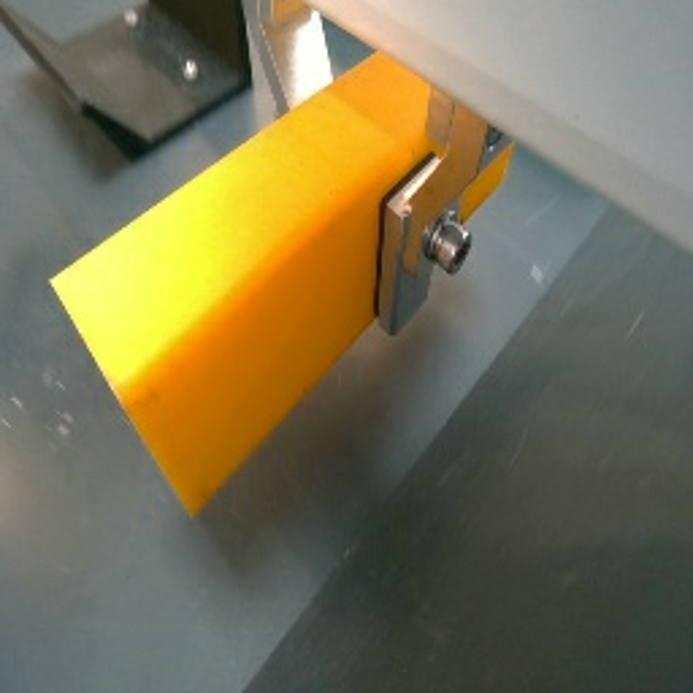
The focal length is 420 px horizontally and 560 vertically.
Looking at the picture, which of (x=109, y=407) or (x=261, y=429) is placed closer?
(x=261, y=429)

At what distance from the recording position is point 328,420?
172 mm

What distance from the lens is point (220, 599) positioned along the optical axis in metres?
0.142

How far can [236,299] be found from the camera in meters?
0.096

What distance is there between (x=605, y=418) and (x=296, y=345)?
87mm

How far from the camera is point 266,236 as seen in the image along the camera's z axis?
10.2 centimetres

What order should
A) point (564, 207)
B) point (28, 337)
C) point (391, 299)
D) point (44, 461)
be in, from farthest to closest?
point (564, 207) > point (28, 337) > point (44, 461) > point (391, 299)

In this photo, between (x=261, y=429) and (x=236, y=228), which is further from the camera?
(x=261, y=429)

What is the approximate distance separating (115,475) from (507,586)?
5.55 inches

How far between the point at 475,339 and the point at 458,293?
21 millimetres

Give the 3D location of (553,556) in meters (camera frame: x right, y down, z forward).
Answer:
(0.048, 0.035, 0.094)

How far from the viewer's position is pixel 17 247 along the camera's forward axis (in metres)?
0.214

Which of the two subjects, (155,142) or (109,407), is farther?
(155,142)

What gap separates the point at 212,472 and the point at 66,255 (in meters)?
0.150

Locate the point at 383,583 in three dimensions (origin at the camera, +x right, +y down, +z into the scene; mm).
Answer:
(13, 51, 121)

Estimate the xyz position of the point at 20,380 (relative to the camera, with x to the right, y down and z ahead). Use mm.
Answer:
(-137, 11, 180)

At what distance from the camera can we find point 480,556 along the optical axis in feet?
0.350

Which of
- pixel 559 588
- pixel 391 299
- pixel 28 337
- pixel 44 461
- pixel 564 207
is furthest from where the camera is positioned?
pixel 564 207

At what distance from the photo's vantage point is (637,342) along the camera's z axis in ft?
0.422

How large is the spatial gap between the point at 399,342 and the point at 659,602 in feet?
0.404

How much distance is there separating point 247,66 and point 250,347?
0.215m

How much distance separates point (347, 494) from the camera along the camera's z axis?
15.8cm

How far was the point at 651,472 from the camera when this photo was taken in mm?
94
